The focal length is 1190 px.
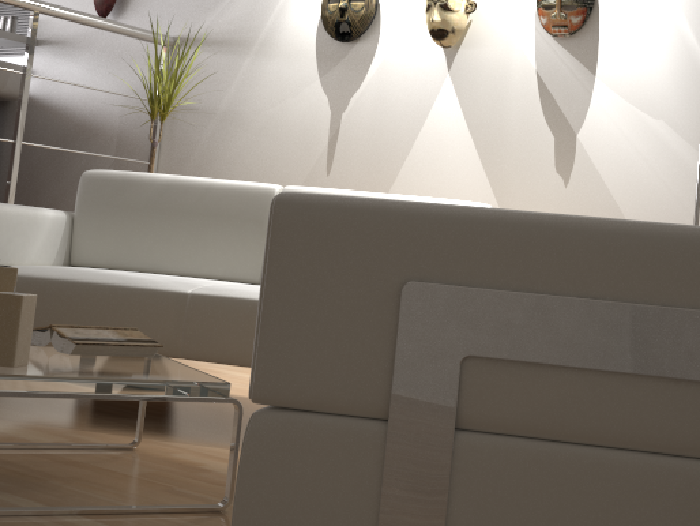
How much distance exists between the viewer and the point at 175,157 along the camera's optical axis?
581 centimetres

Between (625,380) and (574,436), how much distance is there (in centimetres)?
7

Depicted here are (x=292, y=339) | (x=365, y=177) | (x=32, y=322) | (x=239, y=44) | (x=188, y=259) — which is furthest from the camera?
(x=239, y=44)

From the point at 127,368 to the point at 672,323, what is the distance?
166 cm

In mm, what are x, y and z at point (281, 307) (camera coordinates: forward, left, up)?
(1140, 63, -40)

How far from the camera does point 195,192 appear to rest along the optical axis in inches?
163

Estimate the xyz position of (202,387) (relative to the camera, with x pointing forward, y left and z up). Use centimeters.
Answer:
(241, 28, -24)

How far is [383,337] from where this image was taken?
111cm

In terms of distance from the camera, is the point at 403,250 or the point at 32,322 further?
the point at 32,322

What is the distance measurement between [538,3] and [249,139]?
1612 mm

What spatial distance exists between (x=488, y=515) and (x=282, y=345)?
24 cm

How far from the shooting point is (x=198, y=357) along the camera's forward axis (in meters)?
3.43

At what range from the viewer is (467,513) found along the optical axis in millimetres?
1087

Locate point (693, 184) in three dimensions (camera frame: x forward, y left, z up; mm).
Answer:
(4076, -1200, 269)

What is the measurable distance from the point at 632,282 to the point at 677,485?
7.0 inches

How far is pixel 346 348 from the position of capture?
1120mm

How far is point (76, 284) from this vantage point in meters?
3.53

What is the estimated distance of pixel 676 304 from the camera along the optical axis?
1.04 metres

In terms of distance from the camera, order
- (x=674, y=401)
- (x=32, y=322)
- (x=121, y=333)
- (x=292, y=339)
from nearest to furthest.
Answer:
(x=674, y=401), (x=292, y=339), (x=32, y=322), (x=121, y=333)

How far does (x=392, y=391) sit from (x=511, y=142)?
3568 mm

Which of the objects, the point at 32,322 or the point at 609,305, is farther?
the point at 32,322

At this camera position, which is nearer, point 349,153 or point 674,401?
point 674,401

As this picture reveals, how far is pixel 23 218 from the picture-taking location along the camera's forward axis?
154 inches
